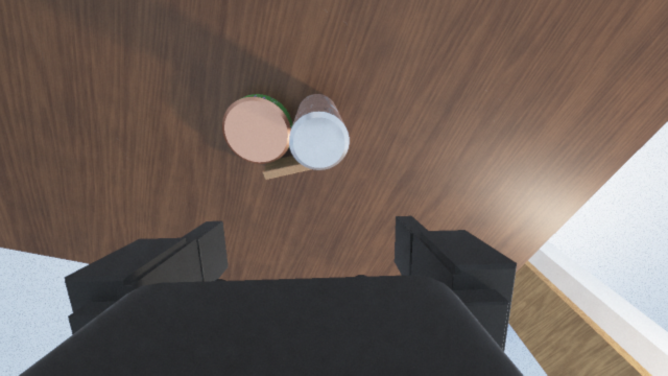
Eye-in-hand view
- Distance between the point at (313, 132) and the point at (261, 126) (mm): 120
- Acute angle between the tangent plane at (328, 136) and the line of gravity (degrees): 90
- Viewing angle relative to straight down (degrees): 28
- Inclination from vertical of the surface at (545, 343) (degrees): 0
